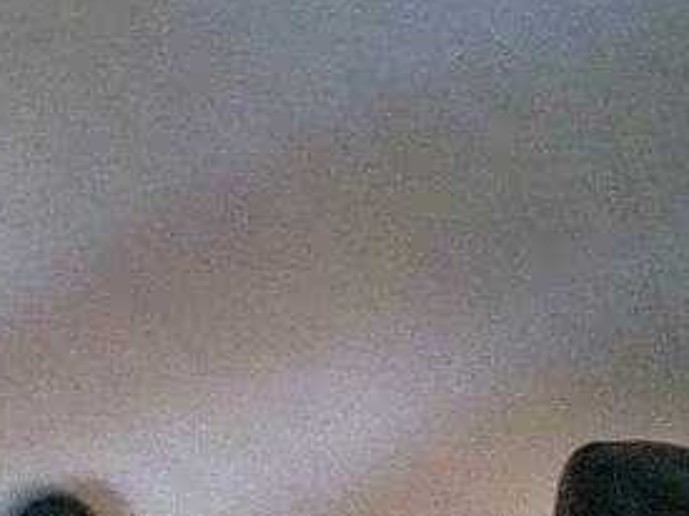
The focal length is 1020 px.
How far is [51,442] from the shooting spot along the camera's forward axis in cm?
58.1

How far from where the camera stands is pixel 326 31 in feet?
2.072

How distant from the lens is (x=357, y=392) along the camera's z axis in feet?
1.985

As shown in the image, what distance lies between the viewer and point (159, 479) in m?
0.587

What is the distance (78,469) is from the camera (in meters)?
0.582

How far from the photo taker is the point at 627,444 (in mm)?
98

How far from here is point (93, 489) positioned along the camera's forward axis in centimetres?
58.2

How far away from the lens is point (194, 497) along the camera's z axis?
58.8cm

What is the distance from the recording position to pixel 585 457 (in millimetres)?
101
